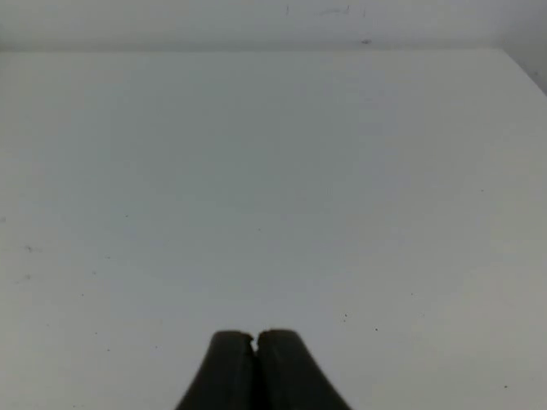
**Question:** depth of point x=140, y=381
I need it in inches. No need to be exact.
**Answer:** 13 inches

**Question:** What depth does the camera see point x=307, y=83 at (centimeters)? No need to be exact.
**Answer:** 55 centimeters

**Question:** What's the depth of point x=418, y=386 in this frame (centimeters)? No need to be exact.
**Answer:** 33 centimeters

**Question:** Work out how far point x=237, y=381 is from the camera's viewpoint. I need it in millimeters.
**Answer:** 97 millimeters

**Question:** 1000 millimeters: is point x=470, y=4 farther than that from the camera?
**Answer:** No

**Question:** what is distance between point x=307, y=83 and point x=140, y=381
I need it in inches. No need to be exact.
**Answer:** 12 inches

